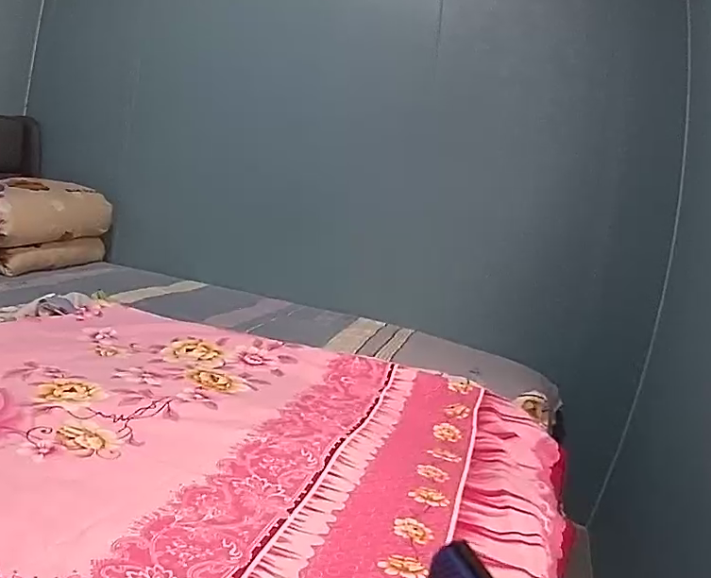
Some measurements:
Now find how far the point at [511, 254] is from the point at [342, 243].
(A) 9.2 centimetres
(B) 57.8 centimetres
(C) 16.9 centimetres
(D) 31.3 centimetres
(B)

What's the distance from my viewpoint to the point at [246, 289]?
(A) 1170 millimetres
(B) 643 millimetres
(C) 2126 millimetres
(C)

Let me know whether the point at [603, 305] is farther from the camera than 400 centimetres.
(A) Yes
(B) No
(B)

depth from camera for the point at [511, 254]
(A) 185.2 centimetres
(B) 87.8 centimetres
(A)

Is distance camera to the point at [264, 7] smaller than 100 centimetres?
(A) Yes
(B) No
(B)

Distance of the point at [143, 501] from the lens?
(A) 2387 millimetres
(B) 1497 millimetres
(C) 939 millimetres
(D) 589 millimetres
(D)

